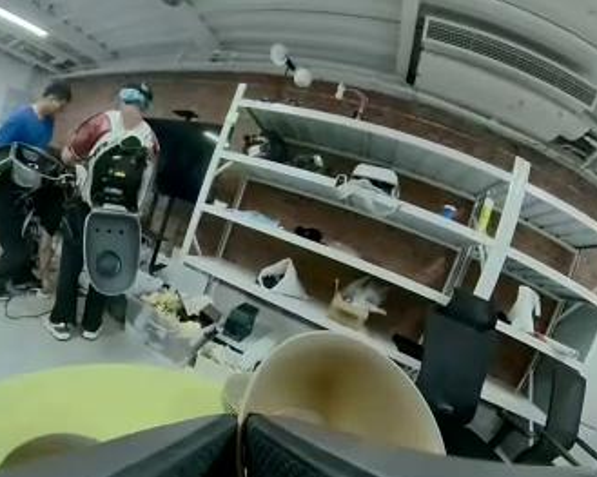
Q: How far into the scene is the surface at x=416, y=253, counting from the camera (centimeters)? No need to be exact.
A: About 239 cm.
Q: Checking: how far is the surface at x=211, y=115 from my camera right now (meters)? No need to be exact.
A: I'd estimate 2.96 m.
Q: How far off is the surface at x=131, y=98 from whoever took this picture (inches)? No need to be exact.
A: 52 in or so.
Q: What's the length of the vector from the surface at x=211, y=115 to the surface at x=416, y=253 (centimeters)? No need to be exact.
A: 257 cm
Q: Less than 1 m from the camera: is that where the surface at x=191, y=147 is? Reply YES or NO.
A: NO
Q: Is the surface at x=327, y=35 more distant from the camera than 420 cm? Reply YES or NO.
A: NO
